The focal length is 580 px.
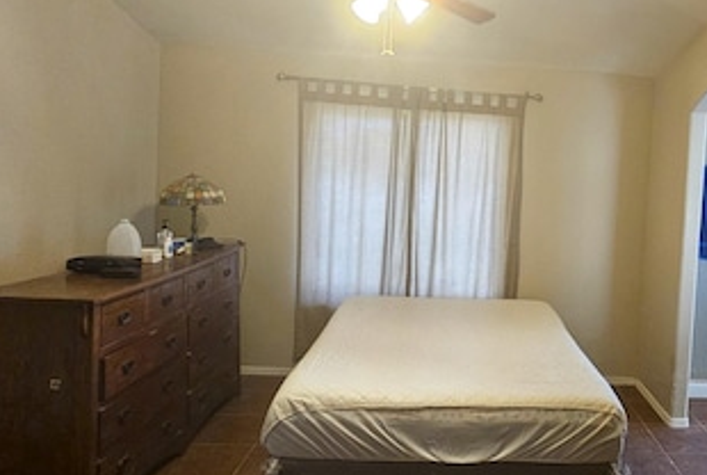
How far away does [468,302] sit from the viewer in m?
3.97

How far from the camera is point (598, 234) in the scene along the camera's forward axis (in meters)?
4.28

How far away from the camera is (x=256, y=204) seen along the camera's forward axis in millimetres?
4702

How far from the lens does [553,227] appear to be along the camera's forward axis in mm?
4339

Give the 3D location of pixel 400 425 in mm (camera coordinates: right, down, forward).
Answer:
(208, 747, 2301)

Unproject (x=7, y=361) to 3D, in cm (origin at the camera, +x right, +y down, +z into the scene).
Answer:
(-125, 48, 258)

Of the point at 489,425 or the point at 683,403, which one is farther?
the point at 683,403

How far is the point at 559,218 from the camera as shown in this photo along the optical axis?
4.33 meters

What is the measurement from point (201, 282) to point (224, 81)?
1761 mm

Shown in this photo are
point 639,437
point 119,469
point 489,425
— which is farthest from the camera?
point 639,437

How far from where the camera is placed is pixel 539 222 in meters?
4.35

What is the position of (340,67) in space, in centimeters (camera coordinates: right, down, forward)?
(-3, -127, 451)

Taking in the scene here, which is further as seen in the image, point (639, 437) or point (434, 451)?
point (639, 437)

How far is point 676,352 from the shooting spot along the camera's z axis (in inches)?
136

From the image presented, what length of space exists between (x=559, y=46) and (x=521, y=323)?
6.50 ft

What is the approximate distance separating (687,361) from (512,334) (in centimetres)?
137

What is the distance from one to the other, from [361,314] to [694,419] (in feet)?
7.87

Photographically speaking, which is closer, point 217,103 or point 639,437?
point 639,437

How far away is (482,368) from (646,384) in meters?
2.25

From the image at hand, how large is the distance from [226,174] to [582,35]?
2778 mm

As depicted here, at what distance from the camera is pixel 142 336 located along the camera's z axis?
2.94m

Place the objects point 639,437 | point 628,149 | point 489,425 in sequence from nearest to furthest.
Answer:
point 489,425, point 639,437, point 628,149

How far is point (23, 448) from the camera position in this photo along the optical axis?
259 centimetres
